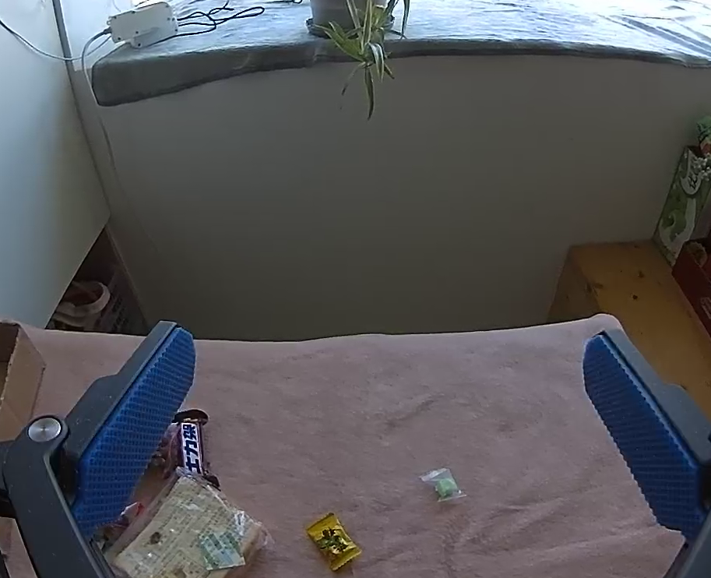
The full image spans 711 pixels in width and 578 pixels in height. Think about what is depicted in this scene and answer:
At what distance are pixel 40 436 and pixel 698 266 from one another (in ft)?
3.33

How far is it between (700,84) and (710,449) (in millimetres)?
947

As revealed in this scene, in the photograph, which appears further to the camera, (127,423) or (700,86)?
(700,86)

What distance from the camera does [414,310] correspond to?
106.8cm

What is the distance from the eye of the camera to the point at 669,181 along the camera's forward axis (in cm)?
84.2

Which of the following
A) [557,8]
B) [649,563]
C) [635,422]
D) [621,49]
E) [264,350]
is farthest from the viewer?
[557,8]

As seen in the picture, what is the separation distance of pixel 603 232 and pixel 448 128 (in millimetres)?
441

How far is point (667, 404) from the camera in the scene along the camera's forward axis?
81 mm

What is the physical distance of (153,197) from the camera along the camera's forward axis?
86.1 centimetres

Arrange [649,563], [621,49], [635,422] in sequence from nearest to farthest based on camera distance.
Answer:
[635,422] < [649,563] < [621,49]

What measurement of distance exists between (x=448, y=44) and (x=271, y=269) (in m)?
0.56

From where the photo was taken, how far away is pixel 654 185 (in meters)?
0.85

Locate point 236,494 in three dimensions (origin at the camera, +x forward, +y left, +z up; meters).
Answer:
(0.390, 0.105, -0.185)

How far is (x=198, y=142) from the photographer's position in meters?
0.78

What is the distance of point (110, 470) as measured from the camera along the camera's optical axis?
0.08 m

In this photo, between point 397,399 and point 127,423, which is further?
point 397,399

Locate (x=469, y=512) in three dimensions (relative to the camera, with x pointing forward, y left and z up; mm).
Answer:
(364, -90, -191)

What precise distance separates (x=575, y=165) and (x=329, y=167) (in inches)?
18.22

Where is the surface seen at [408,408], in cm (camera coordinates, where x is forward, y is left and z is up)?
(44.4, -4.8, -11.4)

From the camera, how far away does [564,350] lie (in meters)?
0.47

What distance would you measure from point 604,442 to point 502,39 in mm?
621

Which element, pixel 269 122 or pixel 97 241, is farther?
pixel 97 241

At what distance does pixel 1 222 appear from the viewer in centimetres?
58.1
